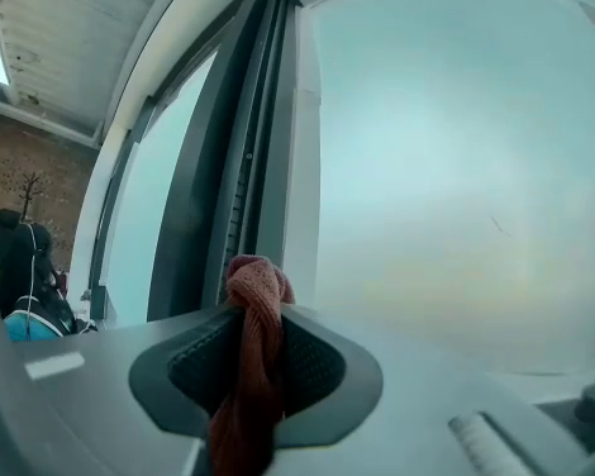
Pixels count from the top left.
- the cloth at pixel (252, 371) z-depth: 3.5 in.
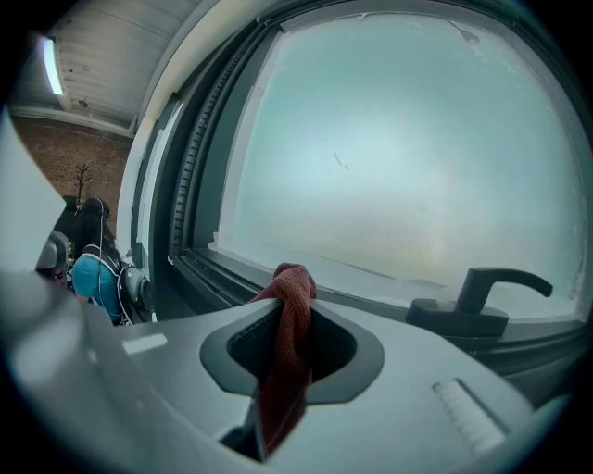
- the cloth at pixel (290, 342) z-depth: 3.2 in.
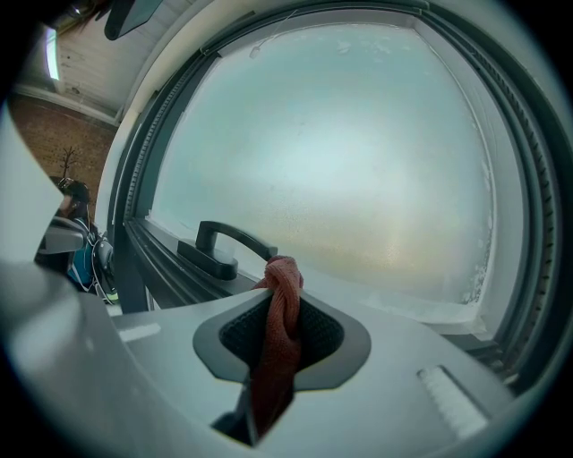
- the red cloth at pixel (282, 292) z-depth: 3.7 in.
